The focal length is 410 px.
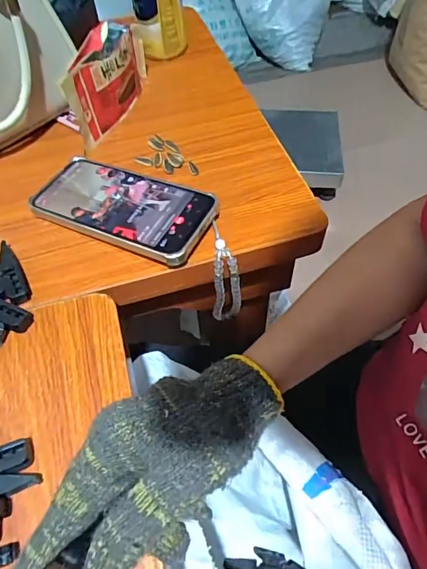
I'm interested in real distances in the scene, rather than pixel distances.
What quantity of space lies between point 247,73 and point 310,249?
144.4cm

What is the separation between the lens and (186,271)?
1.179 feet

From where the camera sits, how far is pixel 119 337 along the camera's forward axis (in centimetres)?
31.8

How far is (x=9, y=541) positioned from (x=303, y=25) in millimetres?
1718

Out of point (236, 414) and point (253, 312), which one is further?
point (253, 312)

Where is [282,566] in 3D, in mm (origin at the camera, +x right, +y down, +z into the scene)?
(78, 319, 466)

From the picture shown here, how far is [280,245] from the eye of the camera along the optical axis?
0.368 m

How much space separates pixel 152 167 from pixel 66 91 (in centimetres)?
10.6

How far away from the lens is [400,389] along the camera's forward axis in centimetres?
30.4

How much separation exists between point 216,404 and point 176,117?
369mm

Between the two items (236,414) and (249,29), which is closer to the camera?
(236,414)

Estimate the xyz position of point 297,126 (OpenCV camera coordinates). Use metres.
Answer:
(0.241, -0.454, 1.184)

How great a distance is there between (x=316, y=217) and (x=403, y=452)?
205mm

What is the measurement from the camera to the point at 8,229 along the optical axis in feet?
1.281

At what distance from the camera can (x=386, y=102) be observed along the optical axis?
1381 mm

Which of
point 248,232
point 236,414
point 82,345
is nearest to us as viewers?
point 236,414

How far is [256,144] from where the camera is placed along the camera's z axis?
1.454ft

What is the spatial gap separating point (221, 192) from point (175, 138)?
0.331 ft

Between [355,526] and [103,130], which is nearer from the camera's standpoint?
[355,526]

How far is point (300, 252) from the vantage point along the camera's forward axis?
38.5cm

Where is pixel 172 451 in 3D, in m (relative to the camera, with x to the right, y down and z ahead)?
(-0.021, 0.084, 0.206)

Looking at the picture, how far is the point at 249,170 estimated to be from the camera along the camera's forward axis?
1.383ft

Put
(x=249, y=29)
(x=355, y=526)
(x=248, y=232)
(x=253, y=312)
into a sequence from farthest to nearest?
(x=249, y=29)
(x=253, y=312)
(x=248, y=232)
(x=355, y=526)
